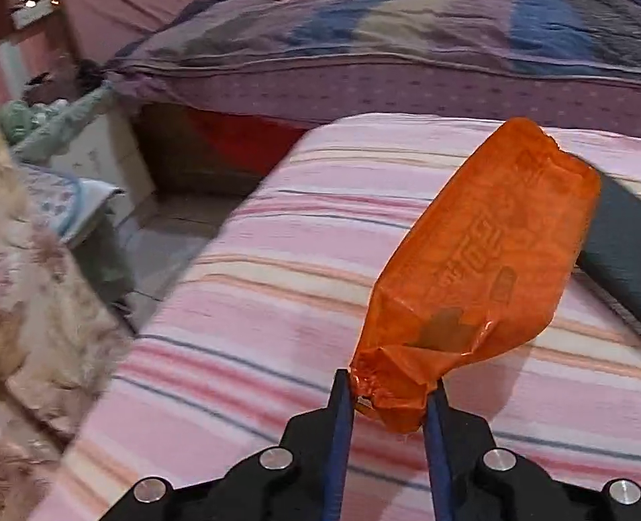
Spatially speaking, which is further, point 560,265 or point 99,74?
point 99,74

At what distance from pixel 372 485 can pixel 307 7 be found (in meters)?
1.174

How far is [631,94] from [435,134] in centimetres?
51.0

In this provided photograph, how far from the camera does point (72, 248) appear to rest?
17.19 inches

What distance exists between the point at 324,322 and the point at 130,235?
1232 millimetres

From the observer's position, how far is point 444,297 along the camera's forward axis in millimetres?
119

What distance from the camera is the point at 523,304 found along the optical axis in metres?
0.117

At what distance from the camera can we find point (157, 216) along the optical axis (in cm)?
132.8

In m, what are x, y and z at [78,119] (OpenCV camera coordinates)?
(-0.674, -0.382, 0.951)

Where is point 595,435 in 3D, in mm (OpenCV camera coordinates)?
(107, 70, 128)

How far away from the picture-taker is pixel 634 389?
5.39 inches

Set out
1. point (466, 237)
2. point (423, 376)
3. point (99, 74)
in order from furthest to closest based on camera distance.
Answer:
point (99, 74), point (466, 237), point (423, 376)

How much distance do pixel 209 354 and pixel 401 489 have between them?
10.9 centimetres

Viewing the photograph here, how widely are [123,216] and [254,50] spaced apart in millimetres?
671

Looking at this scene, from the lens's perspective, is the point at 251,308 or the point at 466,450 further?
the point at 251,308

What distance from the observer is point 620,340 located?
0.510 ft

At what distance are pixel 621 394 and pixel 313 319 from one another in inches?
5.83

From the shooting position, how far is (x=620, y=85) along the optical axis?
0.522 m

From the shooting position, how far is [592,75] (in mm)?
543

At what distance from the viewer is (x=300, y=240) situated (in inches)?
9.64

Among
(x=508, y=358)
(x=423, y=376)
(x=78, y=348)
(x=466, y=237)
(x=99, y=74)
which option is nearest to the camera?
(x=423, y=376)

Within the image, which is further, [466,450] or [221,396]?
[221,396]

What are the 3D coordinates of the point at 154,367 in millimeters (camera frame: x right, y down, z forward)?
(-86, 53, 195)
